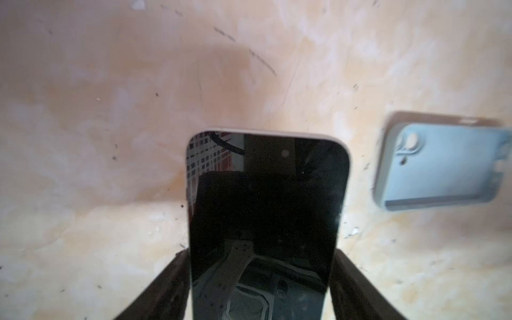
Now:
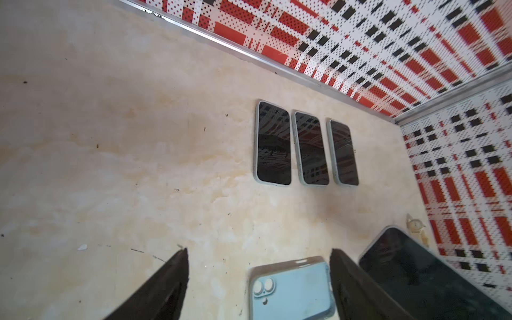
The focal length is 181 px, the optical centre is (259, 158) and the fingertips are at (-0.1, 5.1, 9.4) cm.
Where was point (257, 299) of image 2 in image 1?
[392, 154]
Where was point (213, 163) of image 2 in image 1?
out of view
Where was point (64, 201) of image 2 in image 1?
out of view
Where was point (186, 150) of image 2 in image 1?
out of view
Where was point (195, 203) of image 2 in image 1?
out of view
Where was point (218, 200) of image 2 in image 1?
out of view
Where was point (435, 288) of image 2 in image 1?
out of view
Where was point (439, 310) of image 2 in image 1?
out of view
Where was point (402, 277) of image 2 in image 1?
out of view
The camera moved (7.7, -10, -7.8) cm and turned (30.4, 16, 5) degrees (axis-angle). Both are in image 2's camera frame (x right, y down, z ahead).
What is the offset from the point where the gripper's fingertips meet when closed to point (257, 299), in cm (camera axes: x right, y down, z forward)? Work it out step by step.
Match in image 1: (392, 154)
Lens distortion: small
Without the rotation = (392, 154) rotated by (-30.4, -16, -5) degrees = (339, 242)
Shift in x = 339 - 257 = 82 px
Pixels from centre = 339 - 259 = 80 px
Depth = (focal length * move right - pixels from centre * move ahead) / shift = (181 * 7.7 - 80 * (-7.8)) / 82 = (1393.7 - (-624)) / 82 = 2017.7 / 82 = 24.6 cm
Right of the camera ~ -0.4 cm
Down from the camera ~ 18.0 cm
Offset = (right, down, depth) - fingertips = (-0.4, 18.0, 24.6) - (-0.1, 5.1, 9.4) = (-0.3, 12.9, 15.2) cm
Is that point where the fingertips would close? no
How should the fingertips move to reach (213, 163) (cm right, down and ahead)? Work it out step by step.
Match in image 1: out of view, so can't triangulate
Depth ~ 27.1 cm
Right of the camera = (x - centre x) * depth / focal length = (213 - 259) * 27.1 / 181 = -6.9 cm
Down from the camera = (y - centre y) * depth / focal length = (163 - 158) * 27.1 / 181 = 0.7 cm
Offset = (right, down, depth) - fingertips = (-6.9, 0.7, 27.1) - (-0.1, 5.1, 9.4) = (-6.8, -4.4, 17.7) cm
Is that point where the fingertips would close? no
